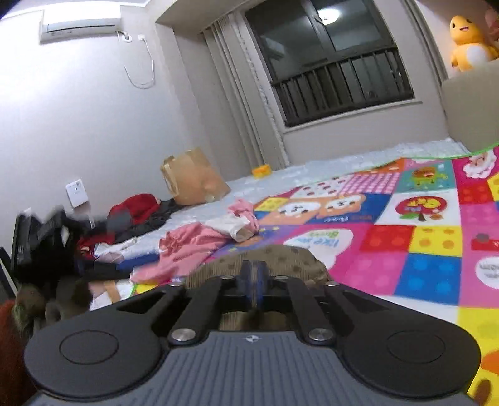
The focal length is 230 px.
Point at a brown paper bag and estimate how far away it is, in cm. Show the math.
Position in the image: (193, 182)
Endpoints: (171, 193), (211, 166)
Apparent size = sqrt((211 - 171)^2 + (193 - 166)^2) = 48 px
Real size ≈ 28.8 cm
Distance = focal length * real size / apparent size = 230 * 28.8 / 48 = 138.0 cm
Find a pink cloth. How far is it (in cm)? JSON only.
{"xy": [186, 247], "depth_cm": 58.6}
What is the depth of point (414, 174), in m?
0.609
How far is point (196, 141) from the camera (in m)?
2.110
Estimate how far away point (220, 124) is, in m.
2.399
